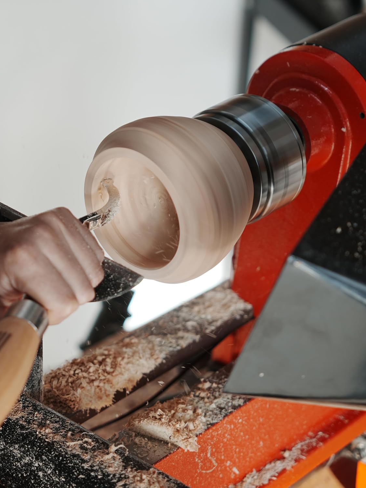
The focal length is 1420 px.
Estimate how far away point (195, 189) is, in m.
1.23
